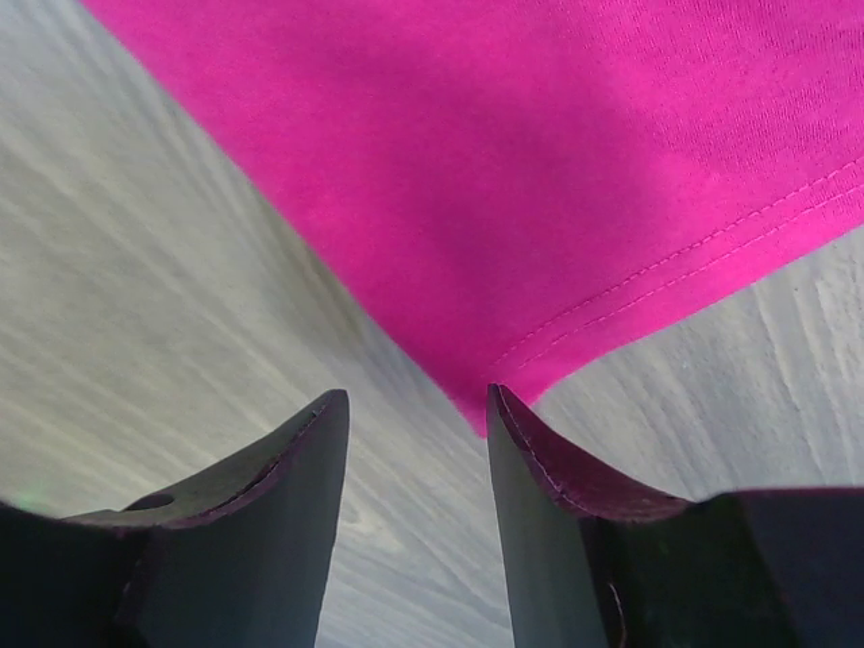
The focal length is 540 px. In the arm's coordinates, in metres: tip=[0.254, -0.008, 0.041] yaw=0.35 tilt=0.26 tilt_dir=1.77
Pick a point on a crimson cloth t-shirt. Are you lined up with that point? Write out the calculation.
Crimson cloth t-shirt: at (535, 181)
Going straight down, the gripper lands at: (415, 356)
Error right in the picture ≈ 0.031 m
Error up in the picture ≈ 0.056 m
Picture right, in the arm's axes = (cos(yaw), sin(yaw)) = (cos(0.35), sin(0.35)) = (0.939, 0.343)
Picture up, in the arm's axes = (-sin(yaw), cos(yaw)) = (-0.343, 0.939)
Move = error right * picture right + error up * picture up = 0.031 * (0.939, 0.343) + 0.056 * (-0.343, 0.939) = (0.010, 0.063) m
Target = tip + move = (0.254, -0.008) + (0.010, 0.063) = (0.264, 0.055) m
Length of the move = sqrt(0.010^2 + 0.063^2) = 0.064 m
Lined up (within 0.02 m)? 0.064 >= 0.02, so no
